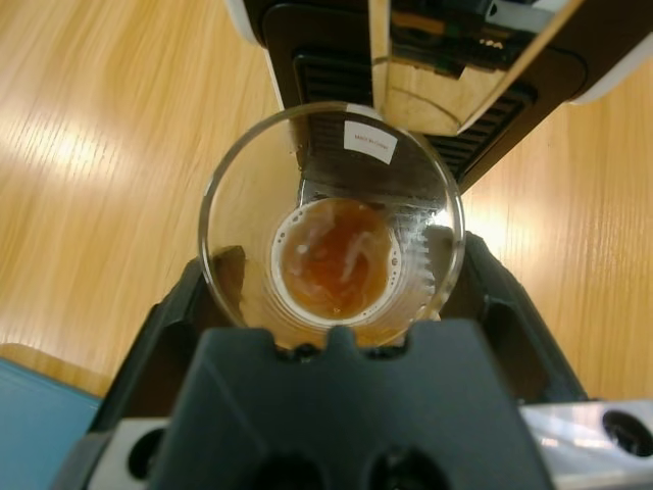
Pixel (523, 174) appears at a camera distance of 7.9 inches.
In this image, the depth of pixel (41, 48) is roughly 8.5 inches.
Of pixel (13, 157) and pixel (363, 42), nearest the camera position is pixel (363, 42).
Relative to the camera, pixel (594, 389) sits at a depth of 7.0 inches.
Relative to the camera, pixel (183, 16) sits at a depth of 8.7 inches.
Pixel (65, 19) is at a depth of 8.7 inches.
